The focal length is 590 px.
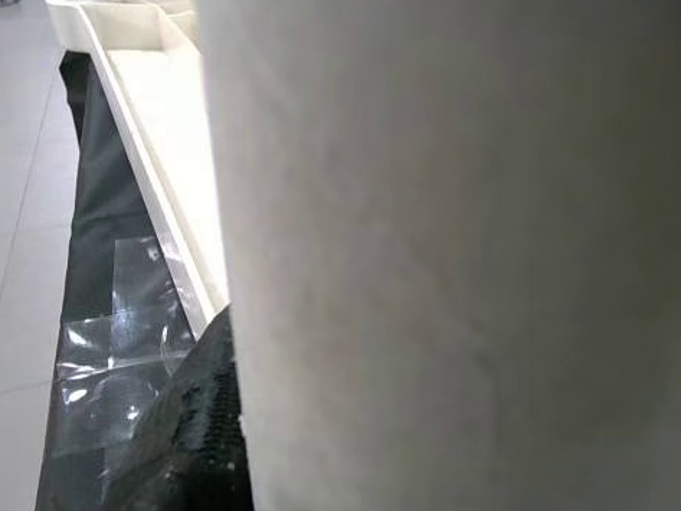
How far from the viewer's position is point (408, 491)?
0.205 ft

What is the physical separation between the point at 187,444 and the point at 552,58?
0.173 feet

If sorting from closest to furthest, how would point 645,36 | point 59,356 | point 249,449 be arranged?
point 645,36
point 249,449
point 59,356

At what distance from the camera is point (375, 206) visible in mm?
53

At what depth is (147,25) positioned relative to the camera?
16.52 inches

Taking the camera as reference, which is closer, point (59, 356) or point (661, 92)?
point (661, 92)

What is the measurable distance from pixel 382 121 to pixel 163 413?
44mm

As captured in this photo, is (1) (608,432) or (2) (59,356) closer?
(1) (608,432)

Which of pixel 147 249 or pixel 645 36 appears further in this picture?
pixel 147 249

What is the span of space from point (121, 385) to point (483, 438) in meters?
0.14

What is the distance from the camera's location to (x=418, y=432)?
60mm

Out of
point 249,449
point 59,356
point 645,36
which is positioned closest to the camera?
point 645,36

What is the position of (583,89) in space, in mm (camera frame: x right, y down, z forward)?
(20, -13, 46)

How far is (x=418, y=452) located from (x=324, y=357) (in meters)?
0.01

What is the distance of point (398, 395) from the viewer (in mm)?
59

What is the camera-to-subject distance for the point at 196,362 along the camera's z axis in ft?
0.26

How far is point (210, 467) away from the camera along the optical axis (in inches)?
2.50

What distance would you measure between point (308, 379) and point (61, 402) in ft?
0.45

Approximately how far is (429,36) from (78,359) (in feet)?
0.56

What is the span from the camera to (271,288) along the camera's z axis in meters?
0.06

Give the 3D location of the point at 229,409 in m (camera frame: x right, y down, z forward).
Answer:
(-0.012, 0.018, 0.069)

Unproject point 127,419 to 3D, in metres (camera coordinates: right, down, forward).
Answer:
(-0.057, 0.045, 0.164)

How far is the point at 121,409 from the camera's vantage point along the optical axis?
168 millimetres
